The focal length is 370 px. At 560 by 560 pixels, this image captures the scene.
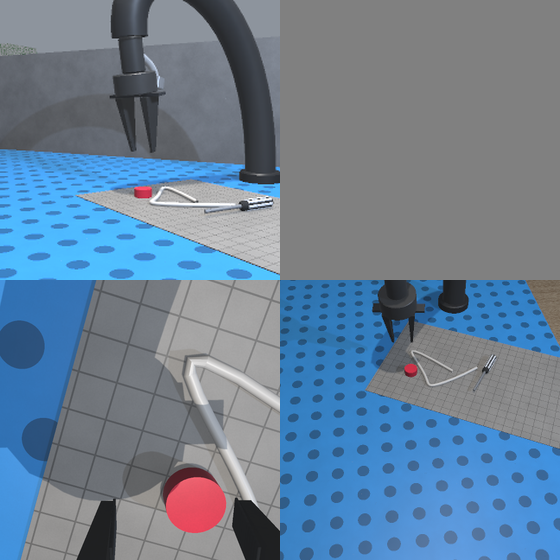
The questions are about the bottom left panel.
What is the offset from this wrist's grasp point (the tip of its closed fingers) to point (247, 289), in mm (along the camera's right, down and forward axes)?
(42, -97, 60)

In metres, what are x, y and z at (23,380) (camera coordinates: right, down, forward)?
(-0.061, -0.021, 0.191)

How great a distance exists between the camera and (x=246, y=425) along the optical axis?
0.201 meters

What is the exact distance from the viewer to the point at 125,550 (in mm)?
214

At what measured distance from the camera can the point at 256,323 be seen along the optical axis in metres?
0.189

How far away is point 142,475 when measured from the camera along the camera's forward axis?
204 mm

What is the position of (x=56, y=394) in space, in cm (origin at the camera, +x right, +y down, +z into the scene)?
(-4.5, -1.4, 19.4)

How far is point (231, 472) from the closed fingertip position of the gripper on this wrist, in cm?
8.4

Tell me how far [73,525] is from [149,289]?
13.5cm

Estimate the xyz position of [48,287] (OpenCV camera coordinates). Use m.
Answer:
(-0.046, -0.066, 0.182)

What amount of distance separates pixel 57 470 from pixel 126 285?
0.104m

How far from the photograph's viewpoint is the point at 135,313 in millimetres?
185

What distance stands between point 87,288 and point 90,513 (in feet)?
0.400

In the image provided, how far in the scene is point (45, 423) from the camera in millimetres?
197

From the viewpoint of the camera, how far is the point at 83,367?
190mm

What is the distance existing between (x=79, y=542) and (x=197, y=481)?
0.078 metres

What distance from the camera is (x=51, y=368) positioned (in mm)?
191

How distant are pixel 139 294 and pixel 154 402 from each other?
5.6 centimetres

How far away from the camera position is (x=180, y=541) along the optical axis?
0.703ft

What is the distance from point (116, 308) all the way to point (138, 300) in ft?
0.039
